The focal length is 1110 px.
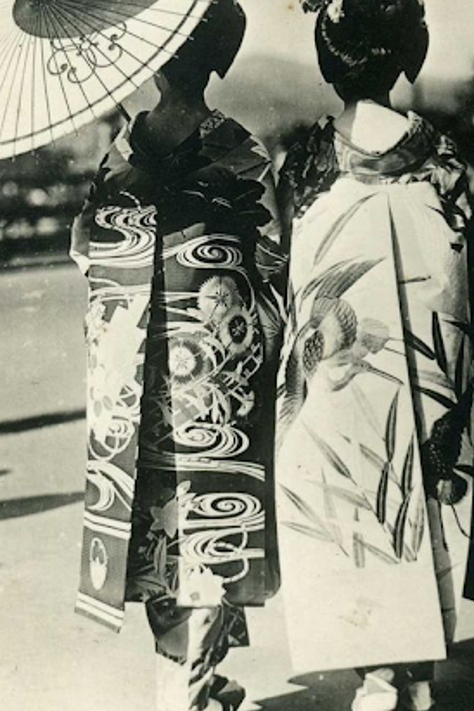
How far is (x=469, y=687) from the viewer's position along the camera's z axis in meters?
2.90

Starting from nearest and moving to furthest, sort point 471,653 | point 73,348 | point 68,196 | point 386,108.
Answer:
point 386,108, point 471,653, point 68,196, point 73,348

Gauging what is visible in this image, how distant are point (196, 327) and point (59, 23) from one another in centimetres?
78

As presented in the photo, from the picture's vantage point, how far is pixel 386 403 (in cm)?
251

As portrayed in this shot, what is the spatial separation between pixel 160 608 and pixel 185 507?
0.27 metres

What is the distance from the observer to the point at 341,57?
98.1 inches

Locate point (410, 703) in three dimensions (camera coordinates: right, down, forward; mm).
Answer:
(408, 813, 2638)

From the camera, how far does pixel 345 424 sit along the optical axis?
8.29 feet

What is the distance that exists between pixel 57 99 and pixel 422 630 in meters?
1.47

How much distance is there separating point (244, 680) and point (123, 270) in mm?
1160

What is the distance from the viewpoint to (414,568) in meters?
2.54

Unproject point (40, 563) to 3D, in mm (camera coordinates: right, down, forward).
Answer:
(-637, 672, 3671)

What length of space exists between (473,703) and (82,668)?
1.03m

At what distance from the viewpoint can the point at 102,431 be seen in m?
2.61

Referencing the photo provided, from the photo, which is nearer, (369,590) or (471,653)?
(369,590)

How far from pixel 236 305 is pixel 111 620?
2.57 ft

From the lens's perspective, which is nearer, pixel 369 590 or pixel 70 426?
pixel 369 590

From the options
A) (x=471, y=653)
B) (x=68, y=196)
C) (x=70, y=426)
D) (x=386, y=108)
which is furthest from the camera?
(x=70, y=426)

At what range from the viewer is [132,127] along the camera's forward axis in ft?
8.60

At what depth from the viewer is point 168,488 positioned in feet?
8.58

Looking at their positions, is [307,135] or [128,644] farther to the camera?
[128,644]

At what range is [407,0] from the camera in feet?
8.06

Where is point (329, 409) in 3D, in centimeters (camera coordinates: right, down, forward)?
(21, 12, 253)
